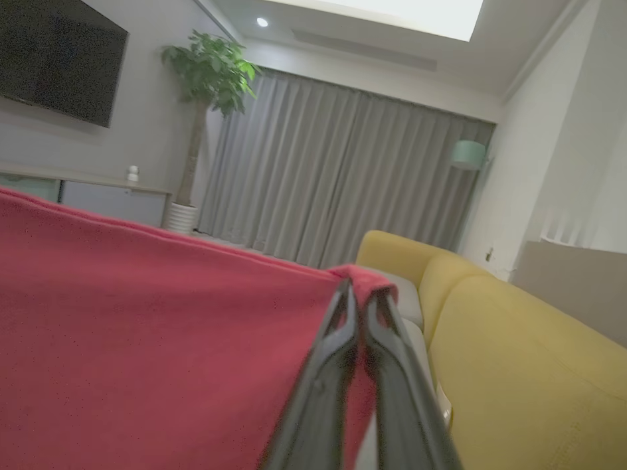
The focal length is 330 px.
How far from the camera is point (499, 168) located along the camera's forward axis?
101.65 inches

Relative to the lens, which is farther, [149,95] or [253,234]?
[253,234]

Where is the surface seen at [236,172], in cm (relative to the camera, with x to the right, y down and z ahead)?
(-89.5, -73.9, 412.2)

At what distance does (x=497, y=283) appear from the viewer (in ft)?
3.751

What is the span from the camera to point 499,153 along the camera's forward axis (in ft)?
8.914

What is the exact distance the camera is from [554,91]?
5.828 feet

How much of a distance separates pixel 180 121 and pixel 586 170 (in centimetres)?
340.8

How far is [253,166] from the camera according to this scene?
4065 mm

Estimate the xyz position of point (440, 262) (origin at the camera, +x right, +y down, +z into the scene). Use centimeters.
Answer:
(83.1, 17.8, 205.3)

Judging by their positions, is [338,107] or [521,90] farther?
[338,107]

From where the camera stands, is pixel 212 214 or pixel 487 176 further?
pixel 212 214

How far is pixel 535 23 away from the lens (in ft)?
7.158

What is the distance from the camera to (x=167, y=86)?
3.199 m

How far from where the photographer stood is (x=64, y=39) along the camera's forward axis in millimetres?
2228

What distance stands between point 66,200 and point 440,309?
2.331m

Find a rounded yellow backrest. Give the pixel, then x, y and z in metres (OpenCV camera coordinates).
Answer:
(529, 354), at (0.417, 0.230, 0.567)

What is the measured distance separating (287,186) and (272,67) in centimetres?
134.9

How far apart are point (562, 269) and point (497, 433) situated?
33.88 inches
